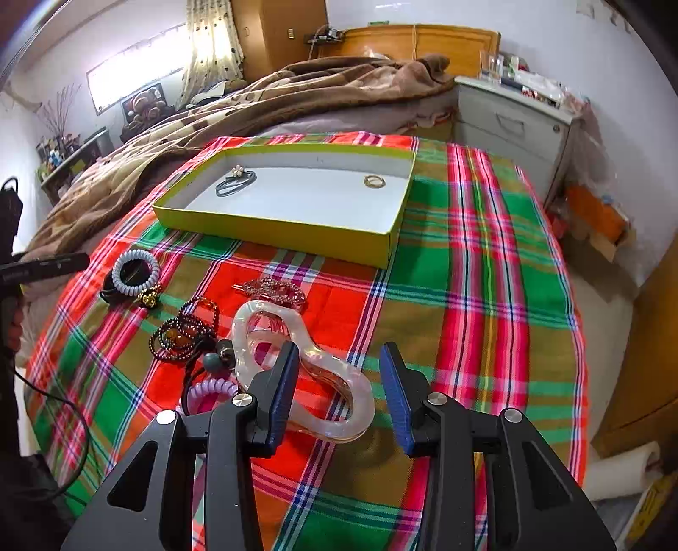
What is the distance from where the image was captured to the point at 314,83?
856 millimetres

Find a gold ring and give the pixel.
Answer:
(375, 181)

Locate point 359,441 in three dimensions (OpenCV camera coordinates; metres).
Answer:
(0.012, 0.082, 0.119)

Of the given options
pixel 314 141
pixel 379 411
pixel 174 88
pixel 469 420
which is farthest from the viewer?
pixel 174 88

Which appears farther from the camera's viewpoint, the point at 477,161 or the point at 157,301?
the point at 477,161

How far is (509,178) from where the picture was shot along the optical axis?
26.5 cm

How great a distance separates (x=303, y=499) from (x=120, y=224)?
1.396 ft

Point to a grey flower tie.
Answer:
[235,182]

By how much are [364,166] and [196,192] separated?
224 mm

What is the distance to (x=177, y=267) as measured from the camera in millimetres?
214

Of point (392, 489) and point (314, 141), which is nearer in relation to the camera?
point (392, 489)

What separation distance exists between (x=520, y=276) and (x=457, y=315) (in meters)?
0.072

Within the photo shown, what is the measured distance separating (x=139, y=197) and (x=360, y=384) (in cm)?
63.8

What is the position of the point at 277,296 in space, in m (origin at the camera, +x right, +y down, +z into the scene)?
(-0.042, 0.008, 0.182)

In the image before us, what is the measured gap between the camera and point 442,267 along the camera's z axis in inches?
7.25

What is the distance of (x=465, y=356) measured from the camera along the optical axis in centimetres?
14.1

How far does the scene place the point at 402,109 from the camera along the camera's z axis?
24.07 inches

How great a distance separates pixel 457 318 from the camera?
0.157 meters

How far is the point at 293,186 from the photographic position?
0.905 feet
